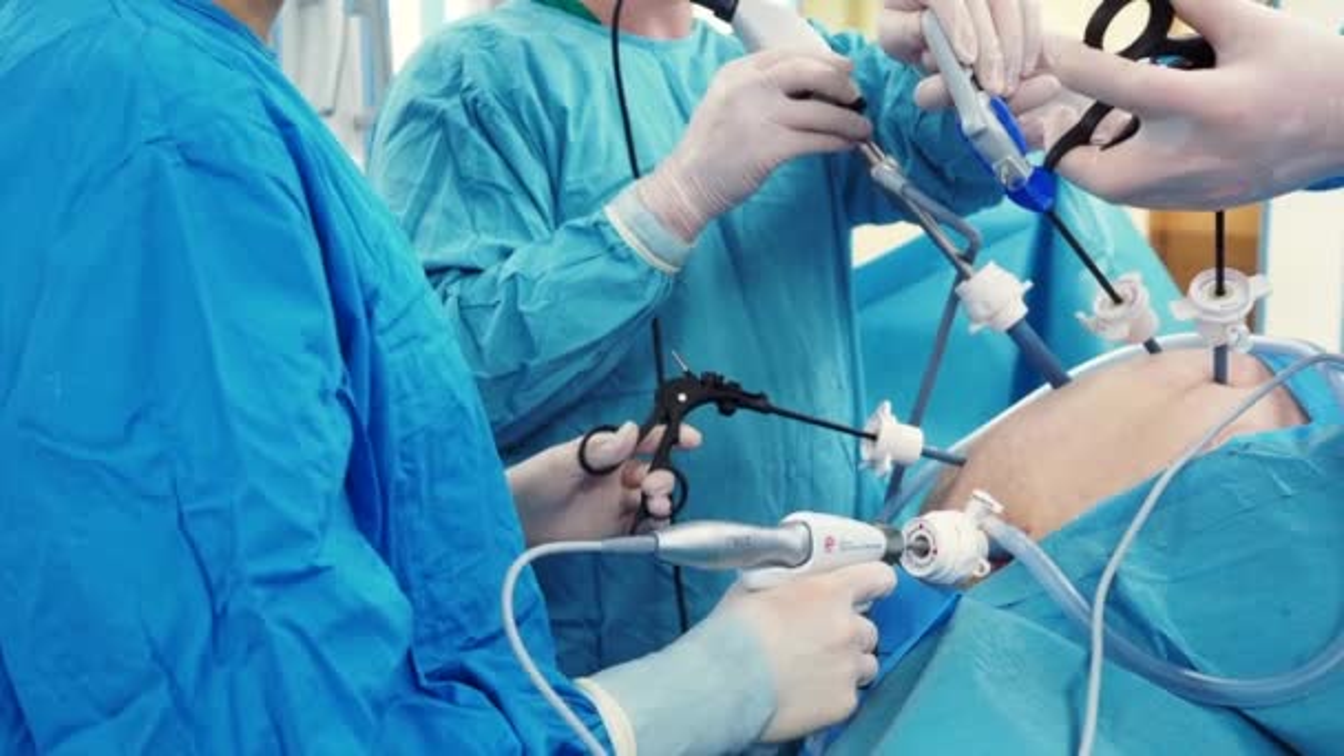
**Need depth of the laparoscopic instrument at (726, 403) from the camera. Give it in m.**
About 1.525 m.

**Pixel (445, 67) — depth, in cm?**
167.4 cm.

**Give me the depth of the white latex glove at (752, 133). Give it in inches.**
Maybe 61.3 in.

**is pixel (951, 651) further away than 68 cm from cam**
yep

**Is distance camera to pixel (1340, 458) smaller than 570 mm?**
nope

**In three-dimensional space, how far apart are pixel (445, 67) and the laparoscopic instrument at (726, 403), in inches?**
They're about 14.9 in apart.

